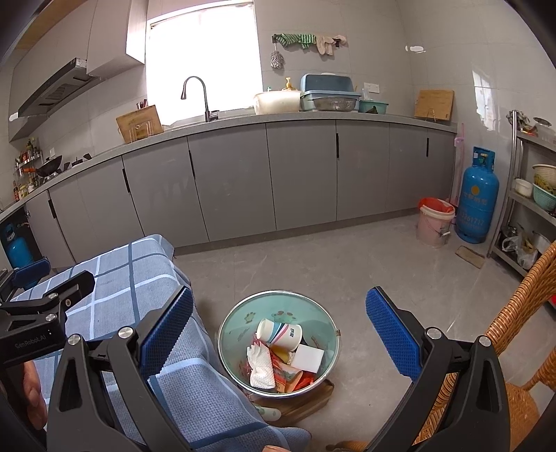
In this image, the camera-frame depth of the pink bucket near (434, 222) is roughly 105.0 cm.
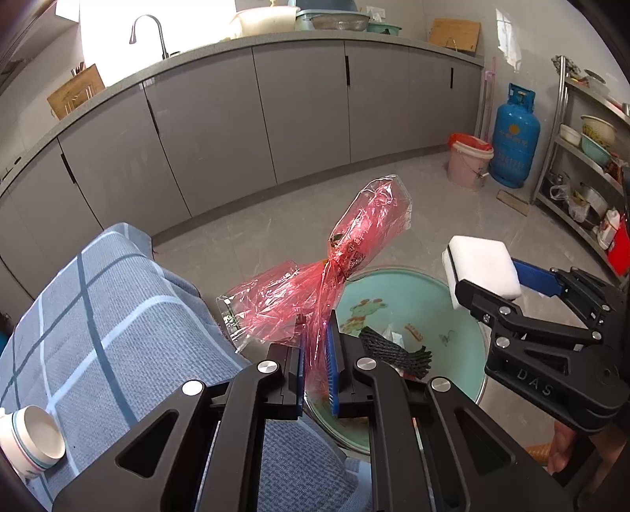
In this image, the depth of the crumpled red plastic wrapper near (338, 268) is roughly 12.7 cm.
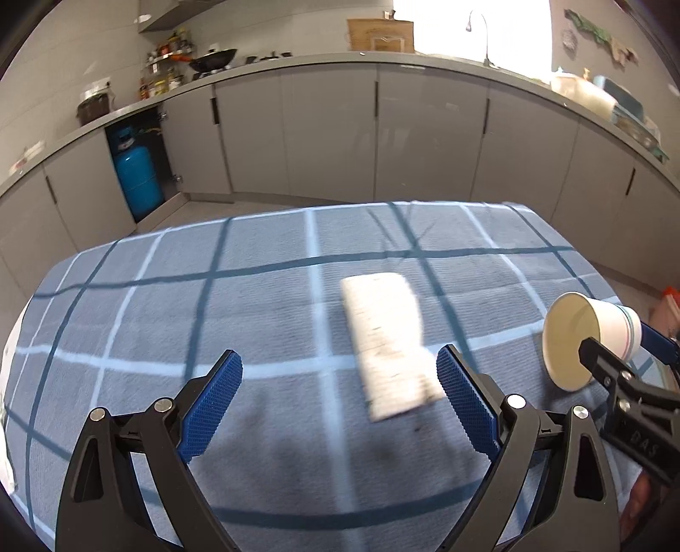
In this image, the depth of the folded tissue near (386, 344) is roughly 15.7 cm.
